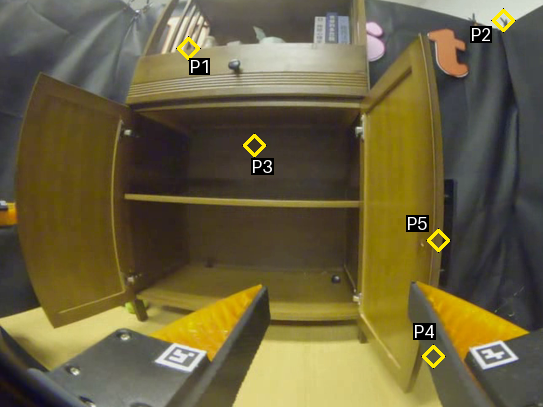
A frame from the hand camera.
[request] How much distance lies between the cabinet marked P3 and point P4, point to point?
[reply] 83.2 cm
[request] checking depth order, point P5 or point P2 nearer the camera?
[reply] point P5
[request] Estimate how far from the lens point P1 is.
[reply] 83.7 cm
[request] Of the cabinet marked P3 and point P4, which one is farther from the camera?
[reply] the cabinet marked P3
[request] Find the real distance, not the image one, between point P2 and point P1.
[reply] 156.8 cm
